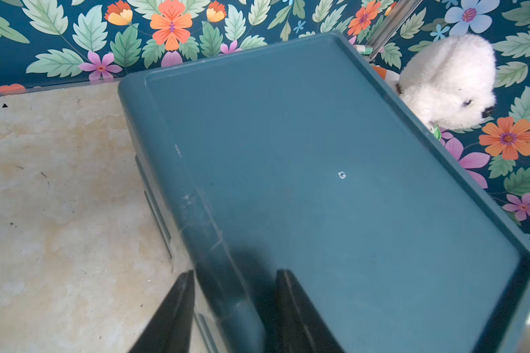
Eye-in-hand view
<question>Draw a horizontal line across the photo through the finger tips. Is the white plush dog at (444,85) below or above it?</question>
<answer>In the photo, the white plush dog at (444,85) is above the finger tips.</answer>
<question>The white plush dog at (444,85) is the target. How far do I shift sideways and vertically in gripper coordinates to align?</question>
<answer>Move the gripper 287 mm to the right and 24 mm up.</answer>
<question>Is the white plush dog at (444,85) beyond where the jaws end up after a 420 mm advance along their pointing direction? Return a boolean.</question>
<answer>False</answer>
